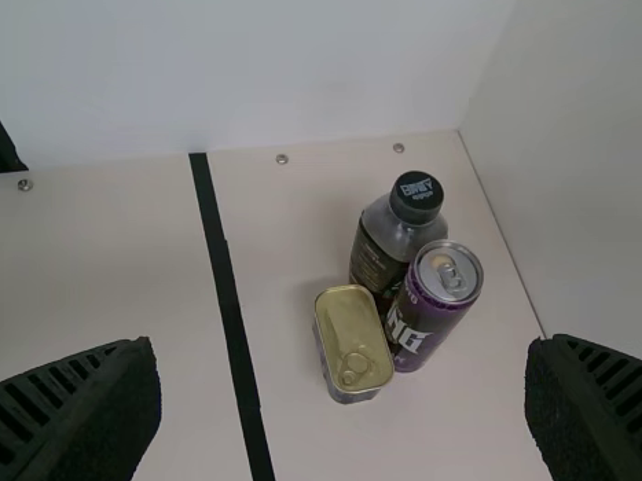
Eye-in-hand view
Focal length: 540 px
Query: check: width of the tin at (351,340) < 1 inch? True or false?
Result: False
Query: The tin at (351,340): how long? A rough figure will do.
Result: 4 inches
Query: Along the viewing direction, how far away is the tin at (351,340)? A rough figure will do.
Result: 19 inches
